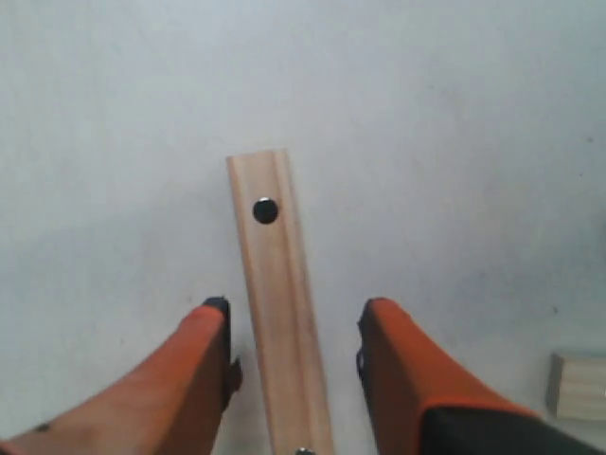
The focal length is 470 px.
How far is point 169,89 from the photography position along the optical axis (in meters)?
0.139

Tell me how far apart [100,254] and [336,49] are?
0.307 feet

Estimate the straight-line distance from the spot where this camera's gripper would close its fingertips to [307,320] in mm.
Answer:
22

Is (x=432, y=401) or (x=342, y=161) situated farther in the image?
(x=342, y=161)

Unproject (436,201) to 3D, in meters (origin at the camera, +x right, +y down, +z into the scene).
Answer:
(0.041, -0.002, 0.143)

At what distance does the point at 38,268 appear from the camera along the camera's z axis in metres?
0.141

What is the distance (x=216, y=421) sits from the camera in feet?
0.334

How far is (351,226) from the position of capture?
0.469 feet

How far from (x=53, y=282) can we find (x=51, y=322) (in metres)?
0.012

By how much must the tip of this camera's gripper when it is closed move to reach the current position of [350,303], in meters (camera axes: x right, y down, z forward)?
(0.016, -0.002, 0.024)

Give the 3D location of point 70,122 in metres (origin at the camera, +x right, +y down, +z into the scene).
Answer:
(-0.068, -0.025, 0.139)

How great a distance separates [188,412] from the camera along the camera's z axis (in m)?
0.078

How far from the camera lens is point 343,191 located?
142mm

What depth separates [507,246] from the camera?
0.145 meters

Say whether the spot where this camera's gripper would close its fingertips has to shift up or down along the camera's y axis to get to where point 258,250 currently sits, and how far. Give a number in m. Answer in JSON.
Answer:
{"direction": "up", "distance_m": 0.019}

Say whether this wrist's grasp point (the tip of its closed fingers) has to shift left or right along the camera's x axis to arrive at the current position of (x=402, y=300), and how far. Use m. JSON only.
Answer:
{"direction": "right", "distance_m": 0.032}

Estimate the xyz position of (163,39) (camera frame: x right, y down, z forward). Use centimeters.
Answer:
(-4.1, -5.0, 13.9)

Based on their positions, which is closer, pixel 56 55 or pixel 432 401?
pixel 432 401

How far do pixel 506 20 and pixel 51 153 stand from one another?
0.141 metres

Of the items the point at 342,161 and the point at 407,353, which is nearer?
the point at 407,353

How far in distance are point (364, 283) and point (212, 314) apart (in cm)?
5.6

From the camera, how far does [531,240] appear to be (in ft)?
0.475

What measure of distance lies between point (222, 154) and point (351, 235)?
0.151 ft

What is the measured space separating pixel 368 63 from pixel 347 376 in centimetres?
9.6

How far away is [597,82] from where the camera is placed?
143mm
